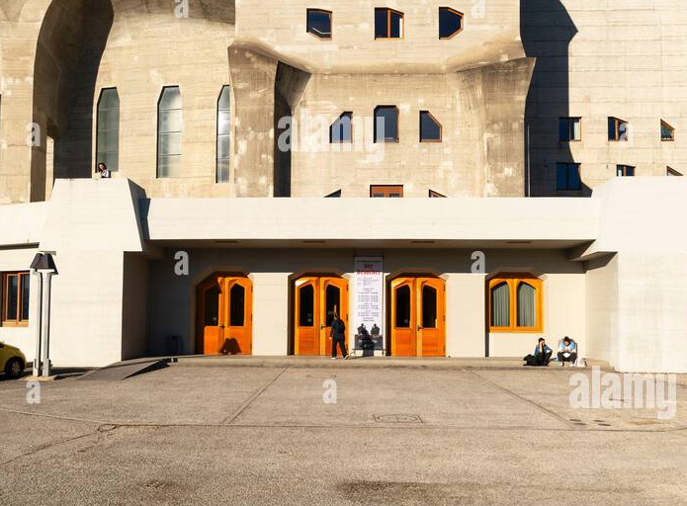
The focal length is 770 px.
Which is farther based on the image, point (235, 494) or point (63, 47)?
point (63, 47)

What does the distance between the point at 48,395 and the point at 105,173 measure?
36.0ft

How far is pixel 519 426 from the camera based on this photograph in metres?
13.1

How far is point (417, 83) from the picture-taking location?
28.4 metres

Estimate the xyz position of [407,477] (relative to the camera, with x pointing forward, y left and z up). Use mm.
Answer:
(9270, -742, -2594)

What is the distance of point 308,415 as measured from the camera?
45.7 ft

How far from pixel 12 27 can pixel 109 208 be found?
15.4 metres

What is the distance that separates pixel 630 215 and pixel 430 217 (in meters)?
5.46

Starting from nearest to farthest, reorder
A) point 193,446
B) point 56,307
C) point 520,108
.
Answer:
1. point 193,446
2. point 56,307
3. point 520,108

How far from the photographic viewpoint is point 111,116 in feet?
116

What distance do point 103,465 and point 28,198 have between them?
975 inches

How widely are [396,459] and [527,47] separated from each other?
26962mm

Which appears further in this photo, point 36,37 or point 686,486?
point 36,37

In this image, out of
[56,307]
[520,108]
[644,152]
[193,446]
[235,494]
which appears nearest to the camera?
[235,494]

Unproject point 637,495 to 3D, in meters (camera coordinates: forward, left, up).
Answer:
(8.43, -3.08, -2.53)

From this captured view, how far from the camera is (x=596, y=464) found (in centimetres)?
1009

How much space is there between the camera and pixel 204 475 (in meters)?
9.21

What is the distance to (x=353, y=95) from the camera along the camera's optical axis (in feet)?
93.3

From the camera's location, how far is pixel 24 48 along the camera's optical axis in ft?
105

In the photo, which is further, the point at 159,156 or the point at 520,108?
the point at 159,156

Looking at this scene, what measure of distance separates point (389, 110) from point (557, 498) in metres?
21.8

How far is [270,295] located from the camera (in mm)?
25133

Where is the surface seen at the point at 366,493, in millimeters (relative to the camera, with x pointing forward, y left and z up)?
(8472, -236, -2536)
